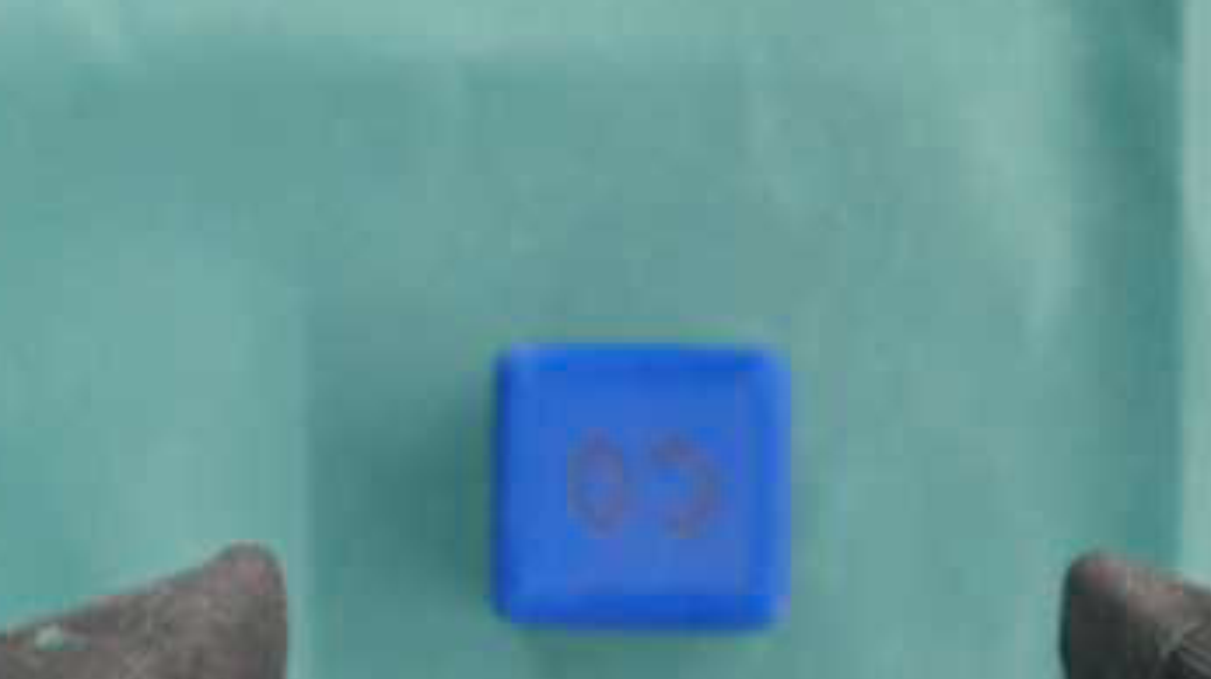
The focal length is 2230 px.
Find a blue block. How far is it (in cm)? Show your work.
Pixel: (638, 488)
Endpoints: (491, 486), (789, 486)
Size in the image = 789 - 491 = 298 px
Real size ≈ 4.0 cm
Distance = focal length * real size / size in the image = 2230 * 4.0 / 298 = 29.9 cm
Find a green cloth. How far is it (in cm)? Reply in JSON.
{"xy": [89, 120], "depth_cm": 34.2}
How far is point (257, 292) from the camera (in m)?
0.342
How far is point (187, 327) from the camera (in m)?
0.342
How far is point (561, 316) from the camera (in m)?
0.343
